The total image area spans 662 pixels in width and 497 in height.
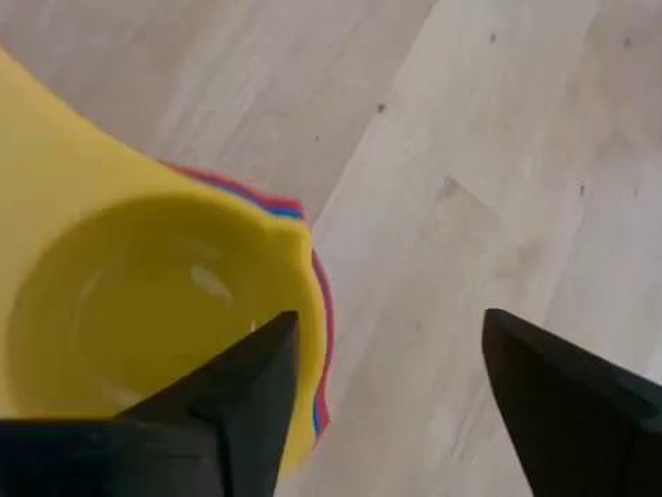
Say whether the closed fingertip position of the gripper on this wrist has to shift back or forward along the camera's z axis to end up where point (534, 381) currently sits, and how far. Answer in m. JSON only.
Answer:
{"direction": "back", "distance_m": 0.029}

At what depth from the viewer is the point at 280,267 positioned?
11.7cm

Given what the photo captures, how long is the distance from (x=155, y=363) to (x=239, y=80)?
112 mm

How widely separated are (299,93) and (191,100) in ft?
0.146

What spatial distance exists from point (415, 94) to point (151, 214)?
14.6 cm

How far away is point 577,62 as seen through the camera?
10.19 inches

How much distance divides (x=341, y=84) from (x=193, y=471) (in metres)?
0.175

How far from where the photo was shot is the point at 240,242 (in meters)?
0.119

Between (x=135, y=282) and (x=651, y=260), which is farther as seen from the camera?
(x=651, y=260)

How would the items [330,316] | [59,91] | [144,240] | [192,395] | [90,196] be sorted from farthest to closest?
[330,316] → [59,91] → [144,240] → [90,196] → [192,395]

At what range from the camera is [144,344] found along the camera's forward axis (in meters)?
0.124

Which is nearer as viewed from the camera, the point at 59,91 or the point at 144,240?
the point at 144,240

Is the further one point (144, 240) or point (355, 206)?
point (355, 206)

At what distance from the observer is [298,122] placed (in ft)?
0.609

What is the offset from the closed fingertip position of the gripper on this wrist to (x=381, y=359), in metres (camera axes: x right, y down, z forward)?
(0.008, 0.029, 0.086)

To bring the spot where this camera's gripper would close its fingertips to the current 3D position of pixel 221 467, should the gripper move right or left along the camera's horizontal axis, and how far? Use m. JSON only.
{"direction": "left", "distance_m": 0.029}

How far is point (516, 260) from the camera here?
0.756 ft

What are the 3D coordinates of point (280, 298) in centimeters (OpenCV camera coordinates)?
(-1.4, 1.4, 12.2)

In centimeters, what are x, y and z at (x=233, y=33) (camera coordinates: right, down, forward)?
(-3.8, -8.5, 17.7)

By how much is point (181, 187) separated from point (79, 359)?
5.5cm

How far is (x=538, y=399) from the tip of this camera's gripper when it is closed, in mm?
39

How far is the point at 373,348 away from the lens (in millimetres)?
193

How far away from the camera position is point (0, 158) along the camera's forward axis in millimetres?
92

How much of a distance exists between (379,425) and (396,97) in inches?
5.83

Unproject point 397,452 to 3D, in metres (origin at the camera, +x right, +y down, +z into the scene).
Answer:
(0.030, 0.090, 0.195)

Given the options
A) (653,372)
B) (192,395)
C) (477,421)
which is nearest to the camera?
(192,395)

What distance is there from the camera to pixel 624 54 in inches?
10.94
